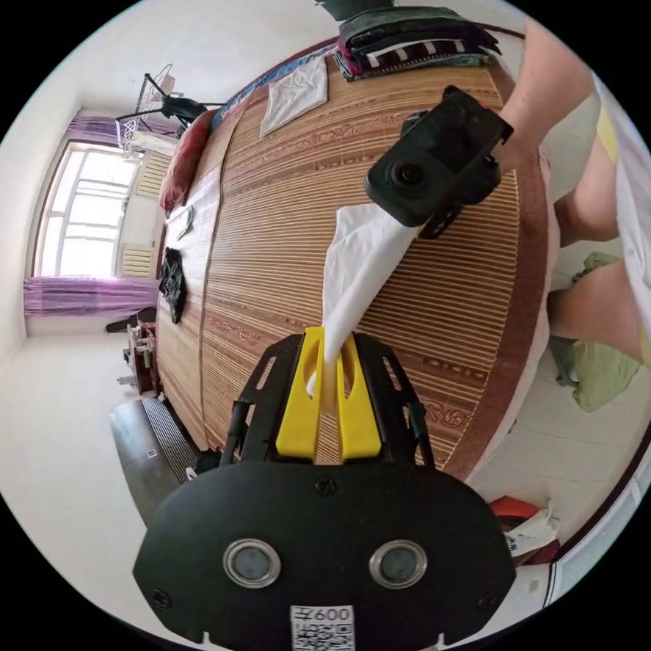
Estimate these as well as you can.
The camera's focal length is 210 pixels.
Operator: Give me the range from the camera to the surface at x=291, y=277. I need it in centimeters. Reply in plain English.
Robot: The camera is separated from the surface at x=291, y=277 by 62.0 cm.
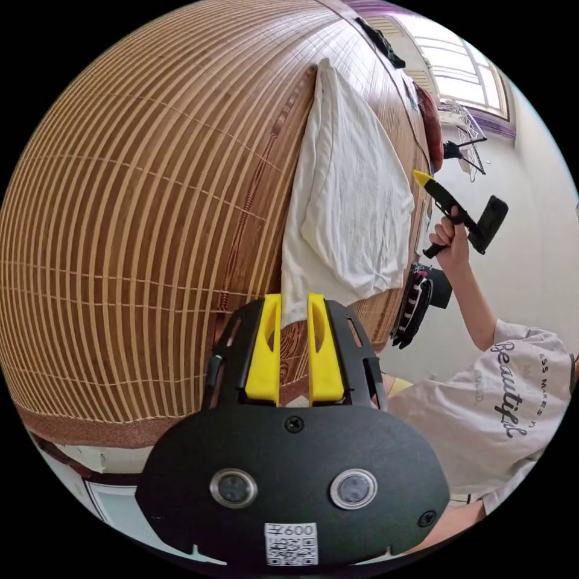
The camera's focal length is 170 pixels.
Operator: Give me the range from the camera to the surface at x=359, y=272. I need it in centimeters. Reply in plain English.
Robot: The camera is separated from the surface at x=359, y=272 by 39.6 cm.
